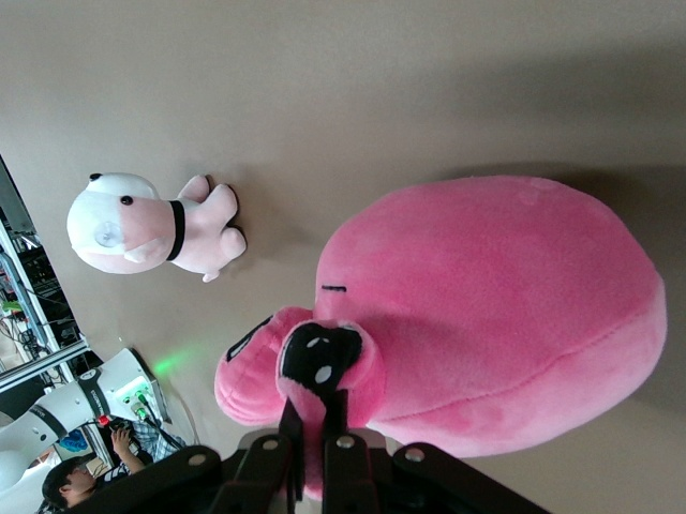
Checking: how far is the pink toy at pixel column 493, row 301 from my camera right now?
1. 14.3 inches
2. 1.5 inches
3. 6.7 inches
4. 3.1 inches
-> 3
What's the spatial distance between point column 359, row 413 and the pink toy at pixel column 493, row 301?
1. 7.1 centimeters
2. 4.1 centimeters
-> 1
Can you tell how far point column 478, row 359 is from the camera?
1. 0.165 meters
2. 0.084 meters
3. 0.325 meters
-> 1
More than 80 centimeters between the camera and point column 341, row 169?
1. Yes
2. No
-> 2
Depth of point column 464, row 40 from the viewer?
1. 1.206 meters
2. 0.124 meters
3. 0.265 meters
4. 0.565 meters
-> 3
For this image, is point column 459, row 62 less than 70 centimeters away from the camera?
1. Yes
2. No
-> 1
